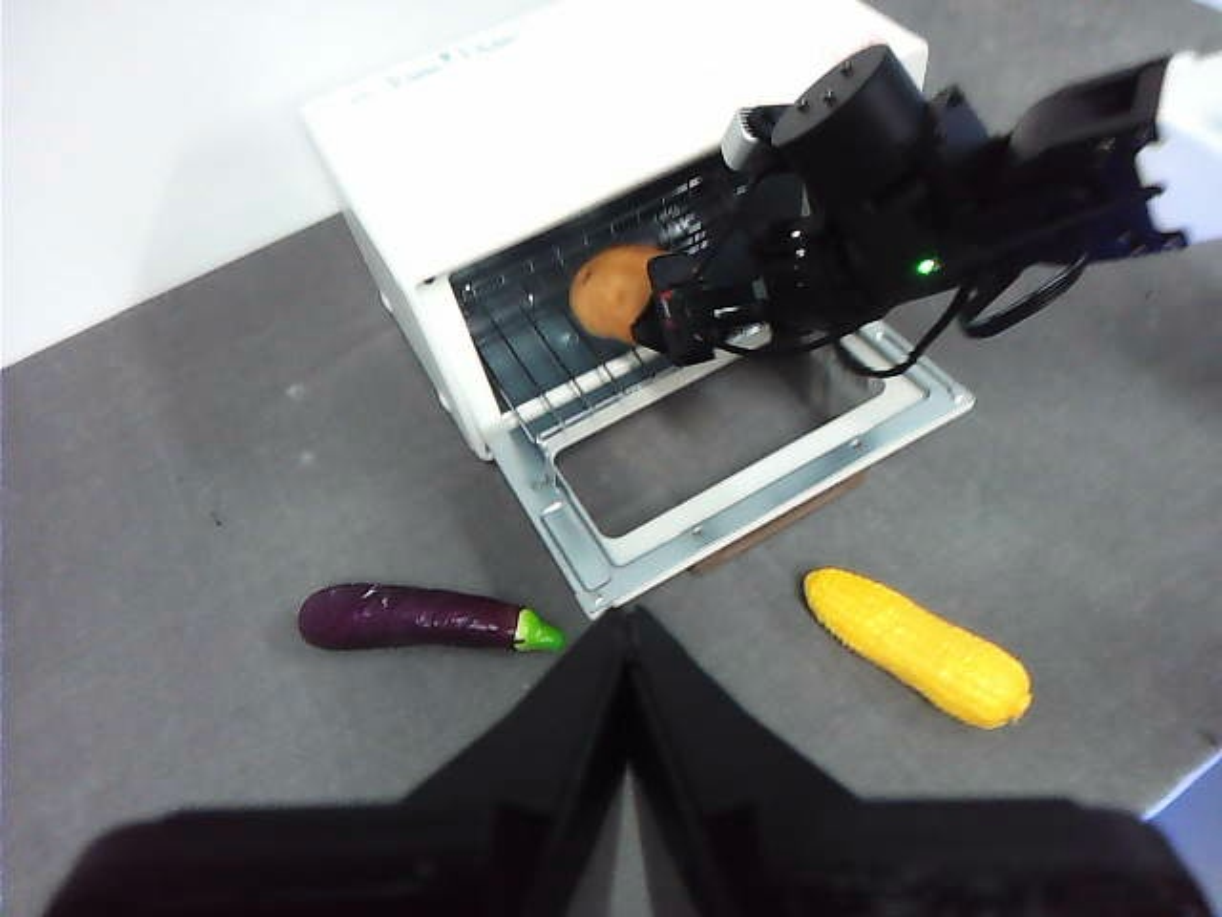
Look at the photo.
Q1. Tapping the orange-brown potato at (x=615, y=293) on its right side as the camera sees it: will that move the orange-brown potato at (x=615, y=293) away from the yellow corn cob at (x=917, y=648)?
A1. yes

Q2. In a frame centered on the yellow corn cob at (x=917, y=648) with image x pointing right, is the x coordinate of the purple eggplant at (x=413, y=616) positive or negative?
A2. negative

